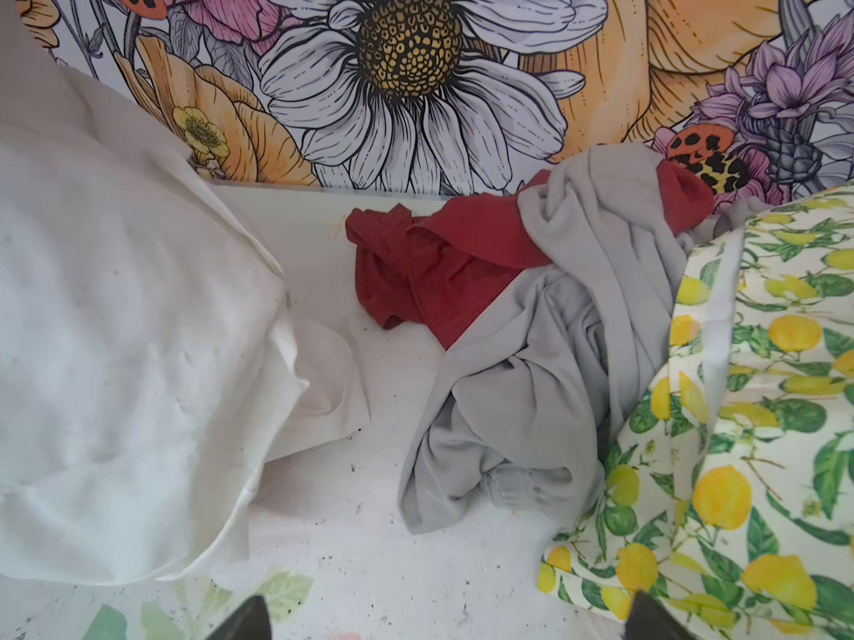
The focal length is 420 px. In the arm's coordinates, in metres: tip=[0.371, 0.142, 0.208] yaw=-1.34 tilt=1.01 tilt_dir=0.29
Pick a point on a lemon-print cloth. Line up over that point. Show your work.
Lemon-print cloth: at (839, 531)
Going straight down, the gripper lands at: (474, 635)
Gap right in the picture ≈ 0.142 m
Gap up in the picture ≈ 0.028 m
Picture right, in the arm's axes = (cos(yaw), sin(yaw)) = (cos(-1.34), sin(-1.34)) = (0.229, -0.973)
Picture up, in the arm's axes = (-sin(yaw), cos(yaw)) = (0.973, 0.229)
Move = gap right · picture right + gap up · picture up = 0.142 · (0.229, -0.973) + 0.028 · (0.973, 0.229) = (0.060, -0.132) m
Target = tip + move = (0.371, 0.142) + (0.060, -0.132) = (0.431, 0.010) m
Distance to move = √(0.060² + (-0.132)²) = 0.145 m
Lined up already (within 0.02 m)? 0.145 ≥ 0.02, so no
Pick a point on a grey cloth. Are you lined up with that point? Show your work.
Grey cloth: at (552, 365)
Going straight down, the gripper lands at: (474, 635)
Gap right in the picture ≈ 0.055 m
Gap up in the picture ≈ 0.129 m
Picture right, in the arm's axes = (cos(yaw), sin(yaw)) = (cos(-1.34), sin(-1.34)) = (0.229, -0.973)
Picture up, in the arm's axes = (-sin(yaw), cos(yaw)) = (0.973, 0.229)
Move = gap right · picture right + gap up · picture up = 0.055 · (0.229, -0.973) + 0.129 · (0.973, 0.229) = (0.138, -0.024) m
Target = tip + move = (0.371, 0.142) + (0.138, -0.024) = (0.509, 0.118) m
Distance to move = √(0.138² + (-0.024)²) = 0.140 m
Lined up (within 0.02 m)? 0.140 ≥ 0.02, so no
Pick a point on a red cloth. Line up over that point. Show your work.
Red cloth: at (436, 266)
Going straight down, the gripper lands at: (474, 635)
Gap right in the picture ≈ -0.023 m
Gap up in the picture ≈ 0.268 m
Picture right, in the arm's axes = (cos(yaw), sin(yaw)) = (cos(-1.34), sin(-1.34)) = (0.229, -0.973)
Picture up, in the arm's axes = (-sin(yaw), cos(yaw)) = (0.973, 0.229)
Move = gap right · picture right + gap up · picture up = -0.023 · (0.229, -0.973) + 0.268 · (0.973, 0.229) = (0.255, 0.084) m
Target = tip + move = (0.371, 0.142) + (0.255, 0.084) = (0.626, 0.226) m
Distance to move = √(0.255² + 0.084²) = 0.268 m
Lined up already (within 0.02 m)? 0.268 ≥ 0.02, so no
